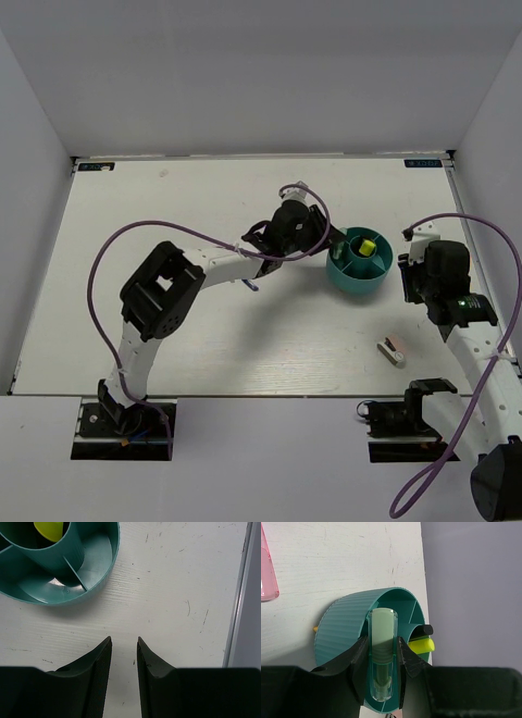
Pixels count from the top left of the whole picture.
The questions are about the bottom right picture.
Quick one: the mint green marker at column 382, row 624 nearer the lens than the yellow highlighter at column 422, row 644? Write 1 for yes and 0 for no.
1

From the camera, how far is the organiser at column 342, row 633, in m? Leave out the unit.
0.154

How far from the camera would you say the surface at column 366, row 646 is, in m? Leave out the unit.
0.129

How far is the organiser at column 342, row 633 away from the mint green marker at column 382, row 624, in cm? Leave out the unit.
4.4

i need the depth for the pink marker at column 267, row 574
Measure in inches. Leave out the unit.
6.3

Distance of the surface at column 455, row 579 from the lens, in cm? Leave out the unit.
48.0

